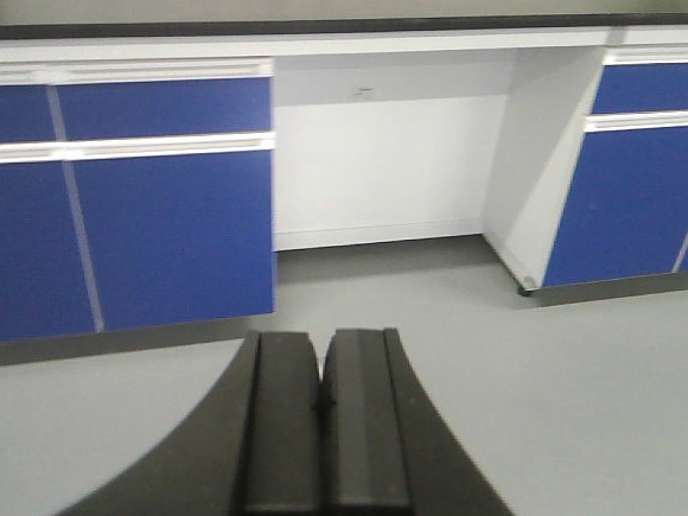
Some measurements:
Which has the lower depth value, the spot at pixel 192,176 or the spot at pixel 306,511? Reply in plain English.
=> Of the spot at pixel 192,176 and the spot at pixel 306,511, nearest the camera position is the spot at pixel 306,511.
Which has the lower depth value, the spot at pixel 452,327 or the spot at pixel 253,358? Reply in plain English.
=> Of the spot at pixel 452,327 and the spot at pixel 253,358, nearest the camera position is the spot at pixel 253,358.
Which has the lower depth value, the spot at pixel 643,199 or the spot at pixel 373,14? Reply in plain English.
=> Of the spot at pixel 643,199 and the spot at pixel 373,14, nearest the camera position is the spot at pixel 373,14.
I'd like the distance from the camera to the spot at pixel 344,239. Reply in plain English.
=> The spot at pixel 344,239 sits 68.8 inches from the camera.
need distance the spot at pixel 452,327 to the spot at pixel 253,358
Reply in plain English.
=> The straight-line distance between the spot at pixel 452,327 and the spot at pixel 253,358 is 56.7 inches.
